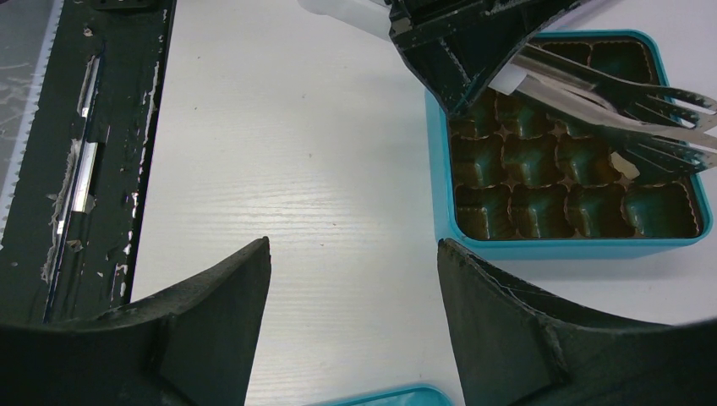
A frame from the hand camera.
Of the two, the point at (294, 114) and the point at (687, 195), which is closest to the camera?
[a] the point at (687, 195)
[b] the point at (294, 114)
a
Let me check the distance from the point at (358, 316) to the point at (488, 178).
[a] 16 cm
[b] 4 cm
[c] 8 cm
a
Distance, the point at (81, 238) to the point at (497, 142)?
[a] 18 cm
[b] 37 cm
b
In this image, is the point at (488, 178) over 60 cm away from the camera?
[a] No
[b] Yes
a
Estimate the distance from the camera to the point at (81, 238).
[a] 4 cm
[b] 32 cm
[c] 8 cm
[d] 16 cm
b
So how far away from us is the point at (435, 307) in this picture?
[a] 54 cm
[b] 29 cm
b
